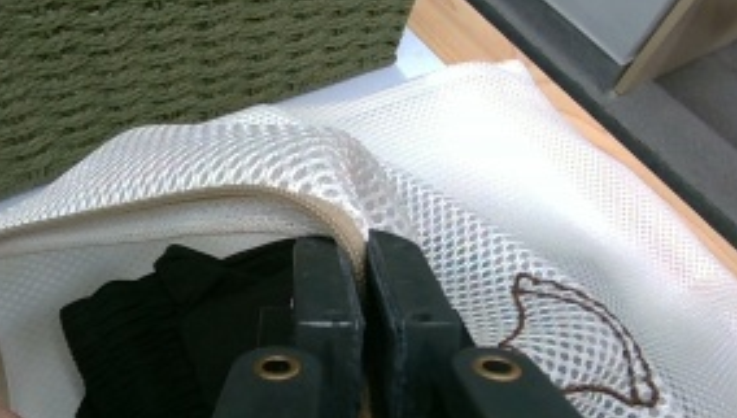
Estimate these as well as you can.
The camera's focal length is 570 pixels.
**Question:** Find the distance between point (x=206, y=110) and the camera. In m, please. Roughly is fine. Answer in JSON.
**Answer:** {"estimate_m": 0.31}

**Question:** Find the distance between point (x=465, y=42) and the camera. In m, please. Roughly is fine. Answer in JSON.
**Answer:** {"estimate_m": 0.44}

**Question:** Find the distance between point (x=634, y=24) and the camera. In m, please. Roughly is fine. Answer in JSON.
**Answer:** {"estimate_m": 1.36}

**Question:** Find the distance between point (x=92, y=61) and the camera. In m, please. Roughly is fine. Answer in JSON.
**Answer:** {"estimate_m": 0.24}

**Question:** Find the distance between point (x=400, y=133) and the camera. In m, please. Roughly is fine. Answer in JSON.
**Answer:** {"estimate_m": 0.34}

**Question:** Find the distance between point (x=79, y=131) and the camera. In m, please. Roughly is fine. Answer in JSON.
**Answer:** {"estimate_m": 0.26}

